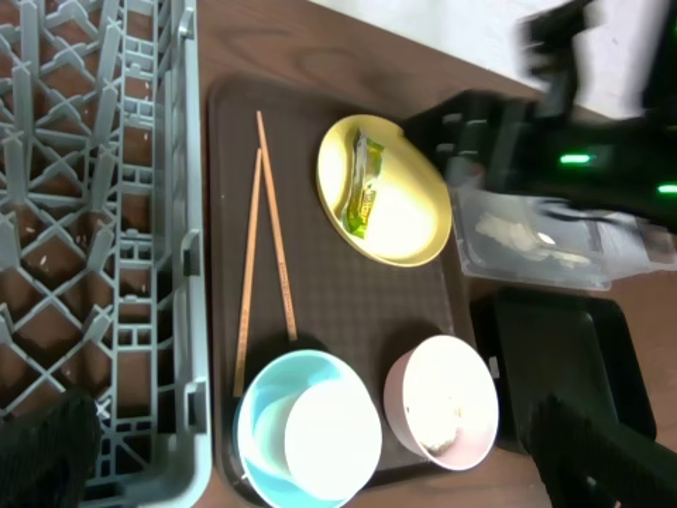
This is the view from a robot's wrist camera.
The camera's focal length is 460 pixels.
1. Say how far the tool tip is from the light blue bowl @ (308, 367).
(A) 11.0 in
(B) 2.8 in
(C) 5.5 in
(A) 11.0 in
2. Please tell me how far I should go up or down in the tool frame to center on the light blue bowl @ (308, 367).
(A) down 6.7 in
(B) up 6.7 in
(A) down 6.7 in
